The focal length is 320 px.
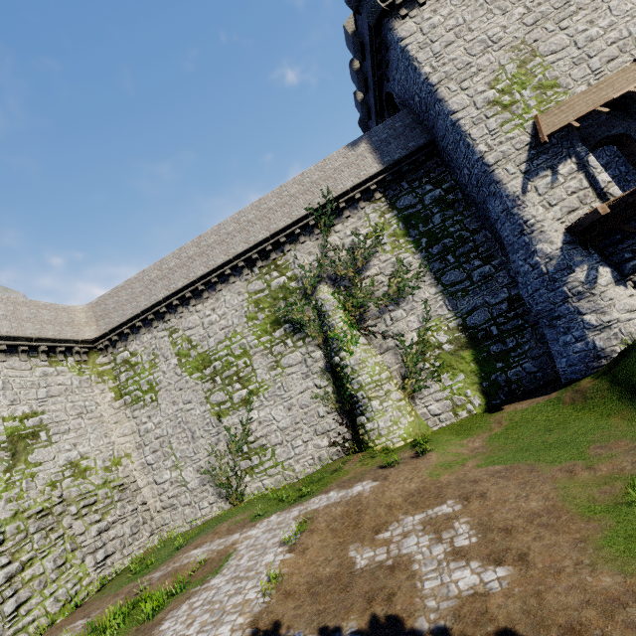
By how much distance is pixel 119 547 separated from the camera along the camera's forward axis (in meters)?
16.1

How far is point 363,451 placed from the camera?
52.5ft

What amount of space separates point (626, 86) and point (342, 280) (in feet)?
46.4

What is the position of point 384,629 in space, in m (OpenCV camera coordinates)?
(1.22, 5.77, 5.89)

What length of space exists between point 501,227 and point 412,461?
11175 mm

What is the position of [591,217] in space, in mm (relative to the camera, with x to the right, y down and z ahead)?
(9914, -3653, 11516)

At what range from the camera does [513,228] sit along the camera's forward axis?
46.0ft

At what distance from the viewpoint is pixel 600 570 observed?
5254mm

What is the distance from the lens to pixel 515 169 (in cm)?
1393

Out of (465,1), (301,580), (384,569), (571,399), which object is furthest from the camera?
(465,1)

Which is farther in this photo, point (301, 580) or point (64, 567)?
point (64, 567)

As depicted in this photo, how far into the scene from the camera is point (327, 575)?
8352 millimetres

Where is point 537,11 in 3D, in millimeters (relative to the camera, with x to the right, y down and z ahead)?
(10013, -14009, 14531)

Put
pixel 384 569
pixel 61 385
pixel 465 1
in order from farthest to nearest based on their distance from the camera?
pixel 61 385 → pixel 465 1 → pixel 384 569

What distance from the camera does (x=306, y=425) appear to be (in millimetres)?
17688

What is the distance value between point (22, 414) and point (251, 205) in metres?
16.4

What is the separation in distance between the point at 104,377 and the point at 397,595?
21.4 m

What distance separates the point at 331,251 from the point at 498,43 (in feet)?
40.4

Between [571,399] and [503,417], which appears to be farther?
[503,417]

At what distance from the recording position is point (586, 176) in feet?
43.4

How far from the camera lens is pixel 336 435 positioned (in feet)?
56.6

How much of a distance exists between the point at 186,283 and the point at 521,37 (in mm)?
21259

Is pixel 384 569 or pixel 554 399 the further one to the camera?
pixel 554 399
